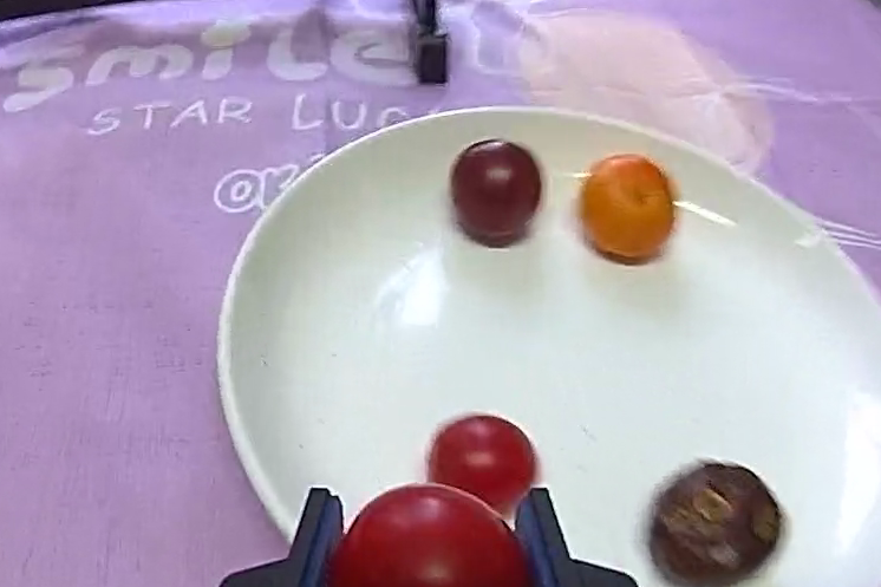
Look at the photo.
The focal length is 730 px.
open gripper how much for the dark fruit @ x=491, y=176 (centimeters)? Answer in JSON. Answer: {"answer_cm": 3.6}
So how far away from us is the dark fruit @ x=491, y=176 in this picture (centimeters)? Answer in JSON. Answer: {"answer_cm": 27.9}
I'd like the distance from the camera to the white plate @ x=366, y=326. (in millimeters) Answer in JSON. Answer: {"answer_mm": 263}
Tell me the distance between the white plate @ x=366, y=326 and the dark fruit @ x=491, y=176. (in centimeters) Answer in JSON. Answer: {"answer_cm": 7.7}
